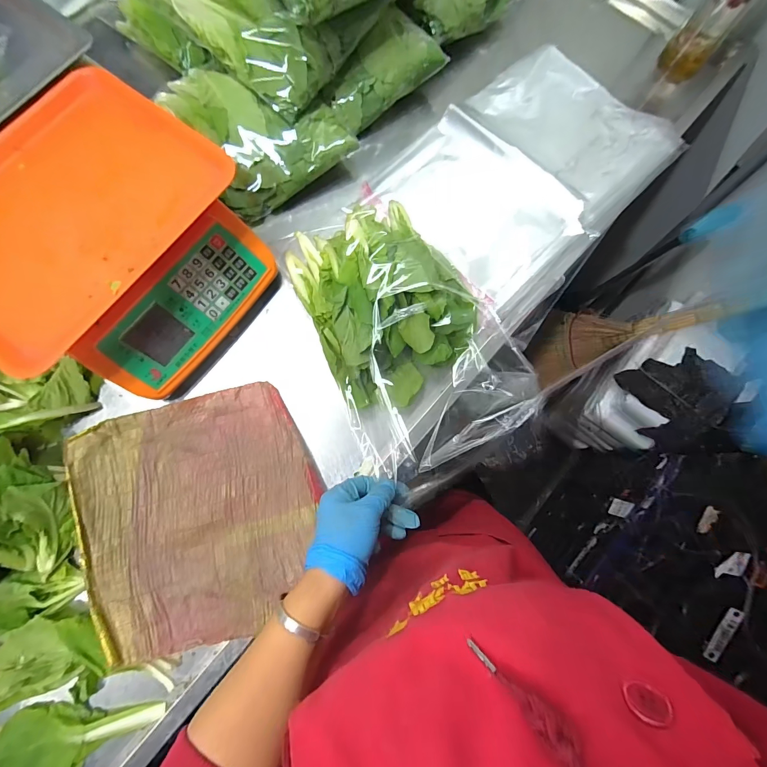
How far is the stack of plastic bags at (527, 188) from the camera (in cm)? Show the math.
Opposite edges: (672, 125), (494, 309)
Real size ~ 36.6 cm
Apparent size = sqrt((672 - 494)**2 + (309 - 125)**2) = 256 px
Focal length ~ 360 px
Depth = focal length * real size / apparent size = 360 * 36.6 / 256 = 51.5 cm
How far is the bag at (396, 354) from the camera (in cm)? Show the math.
Opposite edges: (365, 204), (460, 455)
Real size ~ 31.2 cm
Apparent size = sqrt((460 - 365)**2 + (455 - 204)**2) = 268 px
Depth = focal length * real size / apparent size = 360 * 31.2 / 268 = 41.9 cm
